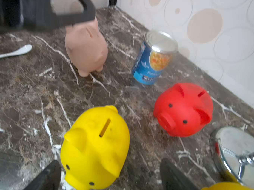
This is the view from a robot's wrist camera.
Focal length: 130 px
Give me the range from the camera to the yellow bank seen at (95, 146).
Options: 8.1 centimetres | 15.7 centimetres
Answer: 15.7 centimetres
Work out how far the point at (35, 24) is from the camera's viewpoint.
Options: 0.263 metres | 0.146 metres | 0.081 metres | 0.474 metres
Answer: 0.081 metres
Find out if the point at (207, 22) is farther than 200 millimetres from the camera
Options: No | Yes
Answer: Yes
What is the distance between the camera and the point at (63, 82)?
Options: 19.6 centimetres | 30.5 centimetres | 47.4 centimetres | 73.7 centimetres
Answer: 30.5 centimetres
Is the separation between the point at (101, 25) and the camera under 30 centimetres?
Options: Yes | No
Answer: No
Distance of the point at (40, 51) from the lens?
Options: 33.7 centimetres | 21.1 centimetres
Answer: 33.7 centimetres
